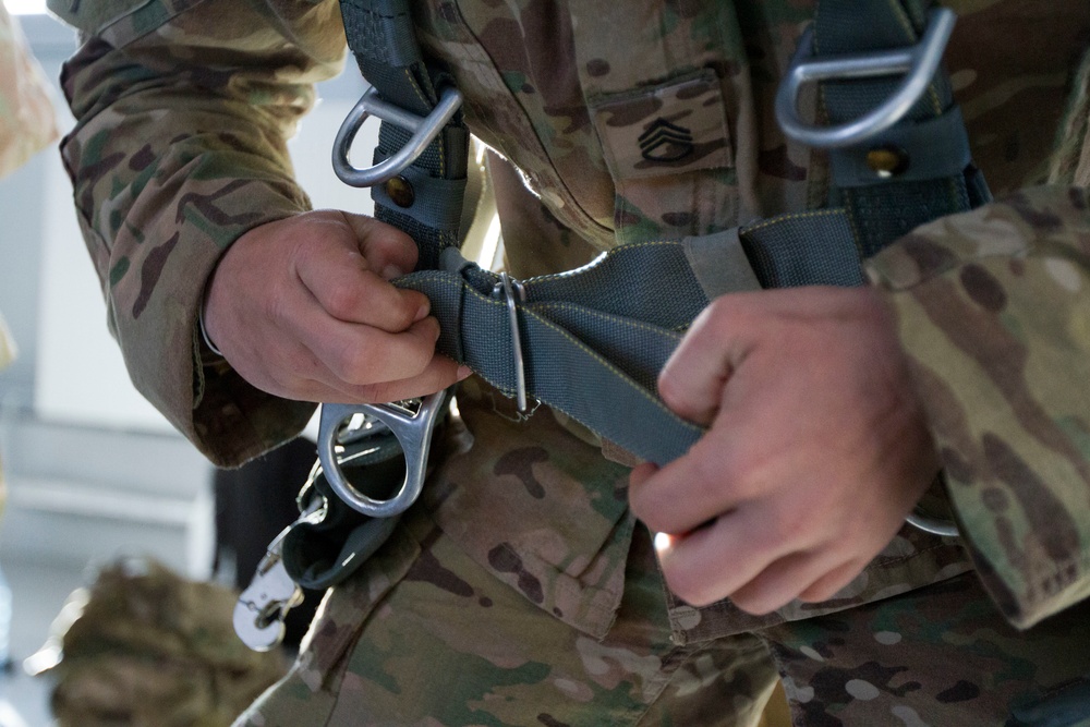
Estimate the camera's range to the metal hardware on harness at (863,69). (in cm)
54.6 cm, roughly.
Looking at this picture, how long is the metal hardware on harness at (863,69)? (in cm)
About 6.8 cm, I think.
